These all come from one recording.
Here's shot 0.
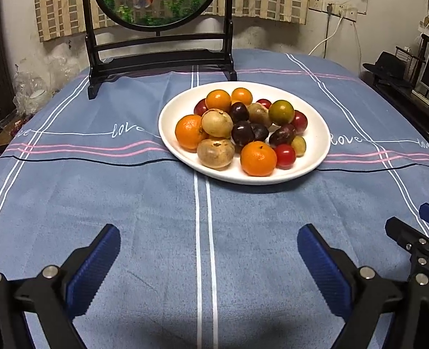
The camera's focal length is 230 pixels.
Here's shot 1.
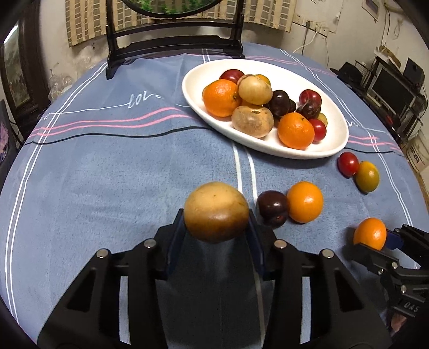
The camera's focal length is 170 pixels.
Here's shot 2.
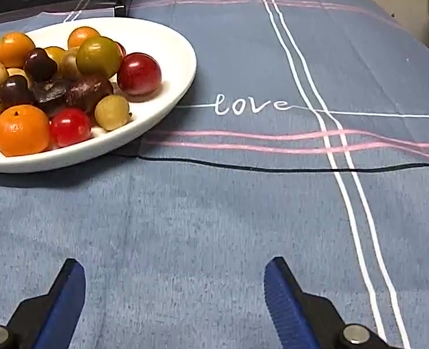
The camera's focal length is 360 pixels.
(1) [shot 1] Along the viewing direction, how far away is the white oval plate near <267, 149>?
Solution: Around 14.0 cm.
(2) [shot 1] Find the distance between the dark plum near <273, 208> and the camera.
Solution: Around 11.1 cm.
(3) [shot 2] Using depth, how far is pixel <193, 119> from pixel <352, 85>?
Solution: Around 16.5 cm.
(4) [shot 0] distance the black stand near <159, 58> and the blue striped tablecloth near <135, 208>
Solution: Around 40.9 cm.
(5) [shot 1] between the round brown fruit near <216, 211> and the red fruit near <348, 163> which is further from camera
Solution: The red fruit.
